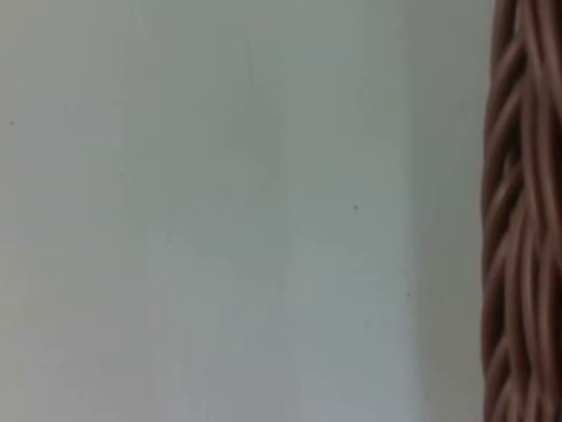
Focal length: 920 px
Input: How far apart, point to point, are point (373, 62) and point (229, 229), in cm? Digits only.
Output: 6
Input: Could you figure out which of point (450, 361) and point (50, 201) is farther away?
Output: point (450, 361)
Input: quick q: point (229, 229) under 10cm from the cam?
Output: No
Input: Could you estimate how much farther point (373, 418) is from the camera than point (74, 75), in cm? Digits only.
Output: 5
Input: Is distance camera to point (373, 62) smaller than 10cm?
Output: No
Input: Say the depth of point (175, 23). Measure in cm. Digits only.
Output: 24
